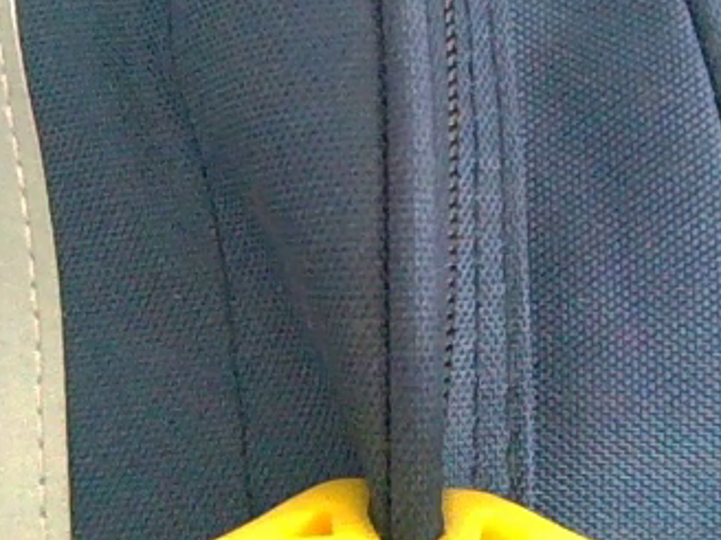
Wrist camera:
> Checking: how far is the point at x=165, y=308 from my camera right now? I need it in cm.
~10.7 cm
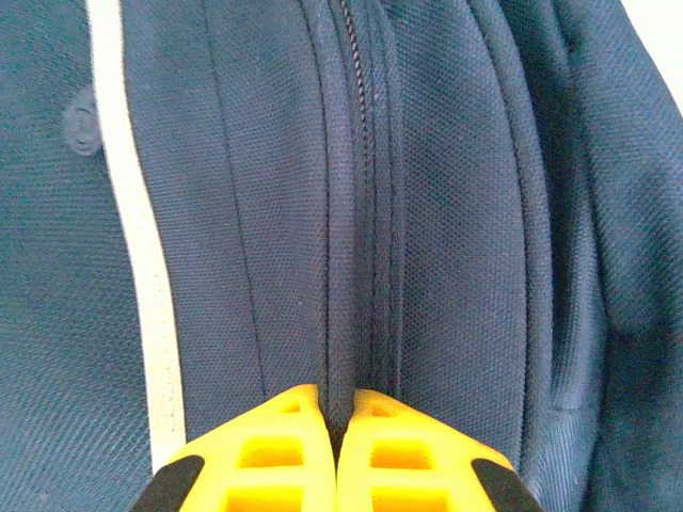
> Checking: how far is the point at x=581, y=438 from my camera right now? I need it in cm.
~9.3 cm
